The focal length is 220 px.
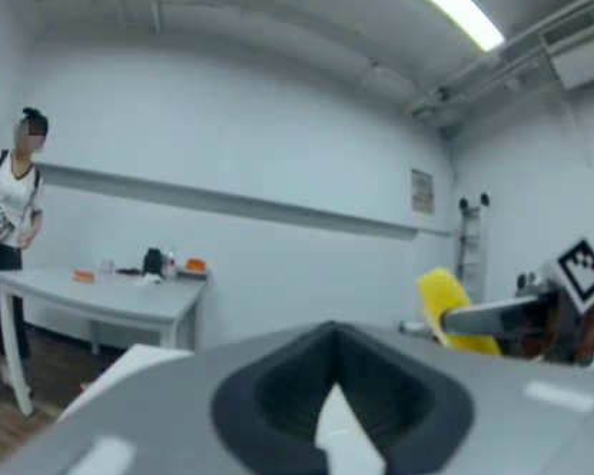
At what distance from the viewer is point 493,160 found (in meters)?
2.00

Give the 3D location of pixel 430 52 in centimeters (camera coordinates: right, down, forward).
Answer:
(142.3, -208.7, 161.1)

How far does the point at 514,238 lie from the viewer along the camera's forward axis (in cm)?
173.3

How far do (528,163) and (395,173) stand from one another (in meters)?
1.67

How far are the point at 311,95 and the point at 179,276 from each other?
7.124 ft

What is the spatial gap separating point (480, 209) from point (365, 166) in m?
1.56

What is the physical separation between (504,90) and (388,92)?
168.6 centimetres

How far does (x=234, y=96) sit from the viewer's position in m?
1.81

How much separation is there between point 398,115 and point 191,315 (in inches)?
127.74

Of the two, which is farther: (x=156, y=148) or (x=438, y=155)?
(x=438, y=155)

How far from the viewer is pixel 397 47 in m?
1.70

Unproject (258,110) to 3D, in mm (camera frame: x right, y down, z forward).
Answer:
(-404, -1201, 1880)

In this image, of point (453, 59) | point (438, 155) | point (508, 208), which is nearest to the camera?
point (453, 59)

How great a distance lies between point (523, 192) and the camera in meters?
1.63

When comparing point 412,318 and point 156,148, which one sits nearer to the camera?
point 156,148

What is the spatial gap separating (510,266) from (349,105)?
2698 mm

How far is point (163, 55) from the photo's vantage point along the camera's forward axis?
1.61 metres

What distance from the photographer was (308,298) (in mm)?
2053

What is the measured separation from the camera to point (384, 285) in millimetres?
2301

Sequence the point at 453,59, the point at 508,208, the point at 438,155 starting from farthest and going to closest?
the point at 438,155 → the point at 508,208 → the point at 453,59

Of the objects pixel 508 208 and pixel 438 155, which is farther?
pixel 438 155

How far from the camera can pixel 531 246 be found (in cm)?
152.8

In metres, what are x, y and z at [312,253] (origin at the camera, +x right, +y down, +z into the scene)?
(0.149, 0.160, 2.078)
